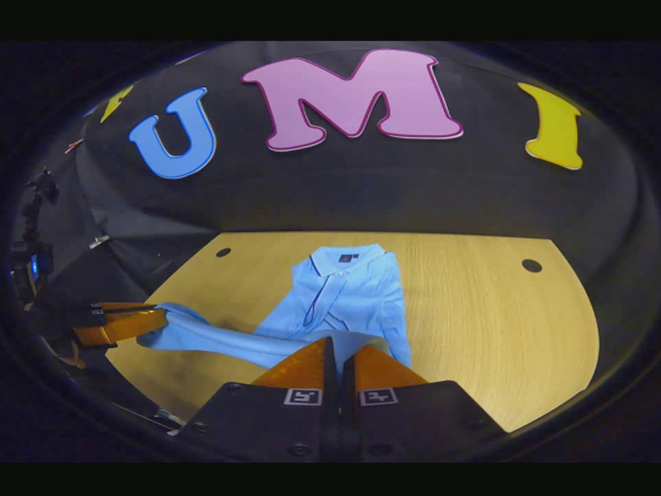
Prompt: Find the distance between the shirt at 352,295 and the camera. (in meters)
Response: Around 0.405 m

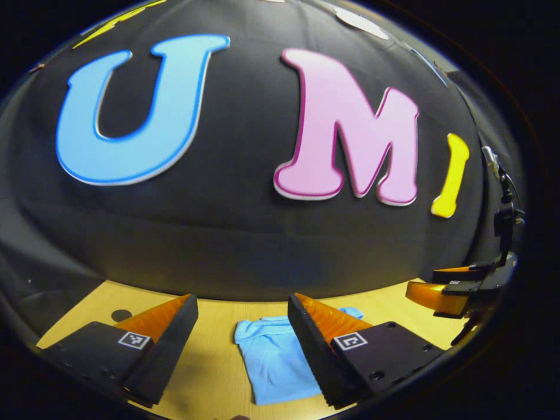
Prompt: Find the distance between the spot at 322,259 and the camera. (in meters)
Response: Around 0.340 m

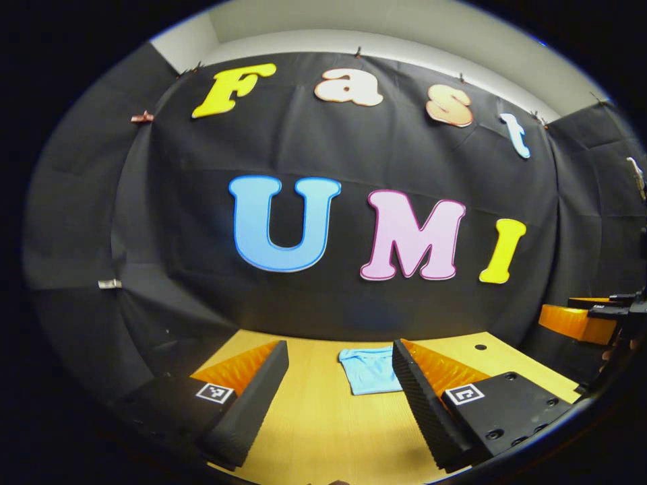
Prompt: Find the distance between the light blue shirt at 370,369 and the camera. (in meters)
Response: Around 0.542 m

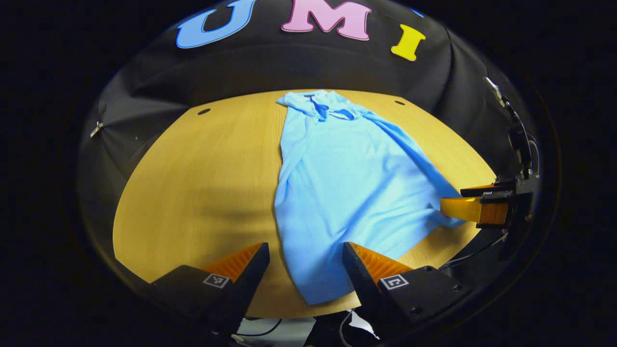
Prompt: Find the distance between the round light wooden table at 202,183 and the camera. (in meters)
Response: Around 0.199 m

